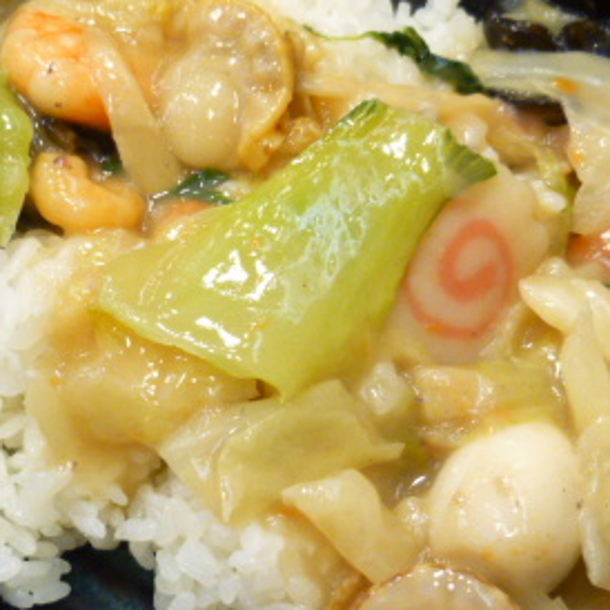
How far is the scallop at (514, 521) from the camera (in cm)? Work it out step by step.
Edge pixels: (520, 424), (521, 598)
Real span ≈ 2.8 cm
Span in the image = √((521 - 520)² + (598 - 424)²) = 174 px
Focal length ≈ 1030 px
Distance from the camera = focal length × real span / span in the image = 1030 × 2.8 / 174 = 16.6 cm
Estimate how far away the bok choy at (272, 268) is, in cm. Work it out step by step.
Edge pixels: (170, 349), (478, 154)
Real span ≈ 6.4 cm
Span in the image = √((478 - 170)² + (349 - 154)²) = 365 px
Distance from the camera = focal length × real span / span in the image = 1030 × 6.4 / 365 = 18.1 cm
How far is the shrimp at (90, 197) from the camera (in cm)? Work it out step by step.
Edge pixels: (32, 166), (140, 226)
Real span ≈ 2.4 cm
Span in the image = √((140 - 32)² + (226 - 166)²) = 124 px
Distance from the camera = focal length × real span / span in the image = 1030 × 2.4 / 124 = 19.9 cm
